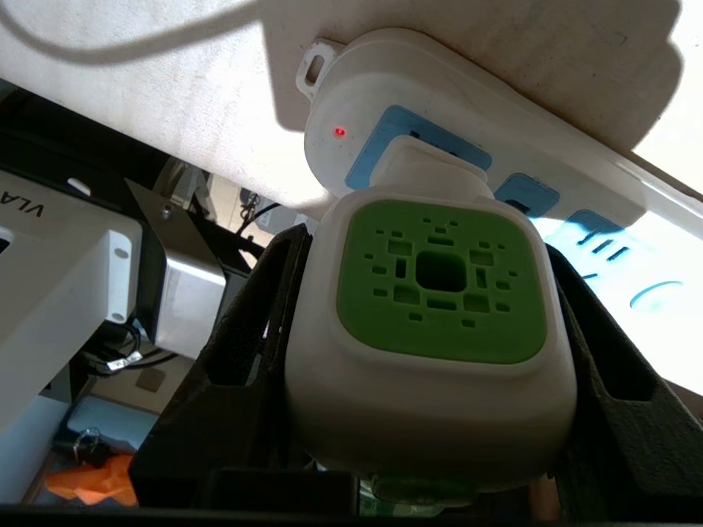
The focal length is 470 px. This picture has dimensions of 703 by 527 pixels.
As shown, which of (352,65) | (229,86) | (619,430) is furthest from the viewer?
(229,86)

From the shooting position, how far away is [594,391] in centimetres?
7.4

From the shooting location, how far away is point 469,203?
99 mm

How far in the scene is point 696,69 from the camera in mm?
141

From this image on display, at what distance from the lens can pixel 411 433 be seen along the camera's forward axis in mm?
75

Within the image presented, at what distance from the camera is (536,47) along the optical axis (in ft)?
0.479

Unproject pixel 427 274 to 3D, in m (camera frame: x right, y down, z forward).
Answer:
(0.015, 0.002, 0.093)

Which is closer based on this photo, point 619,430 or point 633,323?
point 619,430

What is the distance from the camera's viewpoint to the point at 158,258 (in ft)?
1.298

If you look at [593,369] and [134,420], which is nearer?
[593,369]

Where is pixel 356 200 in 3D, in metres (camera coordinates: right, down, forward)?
(0.001, -0.013, 0.098)

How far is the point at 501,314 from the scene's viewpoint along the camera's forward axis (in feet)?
0.267

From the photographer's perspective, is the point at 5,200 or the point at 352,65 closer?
the point at 352,65

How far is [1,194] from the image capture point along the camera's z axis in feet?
1.211

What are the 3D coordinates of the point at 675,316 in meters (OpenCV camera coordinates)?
(0.123, 0.020, 0.175)

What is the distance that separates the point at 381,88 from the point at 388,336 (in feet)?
0.282

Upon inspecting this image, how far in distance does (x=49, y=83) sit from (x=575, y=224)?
206 millimetres

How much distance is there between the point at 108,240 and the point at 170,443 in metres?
0.360

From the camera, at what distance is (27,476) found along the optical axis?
4.627ft

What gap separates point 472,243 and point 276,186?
0.136 m

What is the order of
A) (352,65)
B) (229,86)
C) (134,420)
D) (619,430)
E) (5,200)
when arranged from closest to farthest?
(619,430), (352,65), (229,86), (5,200), (134,420)

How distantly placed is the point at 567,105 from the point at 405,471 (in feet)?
0.435

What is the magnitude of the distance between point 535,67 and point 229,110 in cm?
11.4
